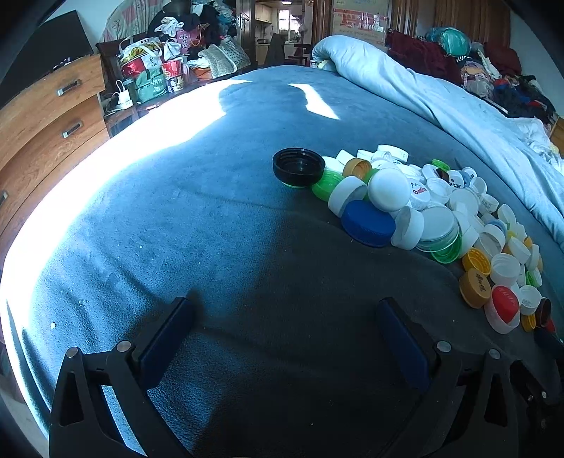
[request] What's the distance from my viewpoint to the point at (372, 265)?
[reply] roughly 0.128 metres
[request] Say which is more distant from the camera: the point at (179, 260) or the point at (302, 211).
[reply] the point at (302, 211)
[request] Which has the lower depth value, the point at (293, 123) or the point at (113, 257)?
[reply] the point at (113, 257)
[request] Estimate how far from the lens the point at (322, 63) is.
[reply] roughly 0.845 metres
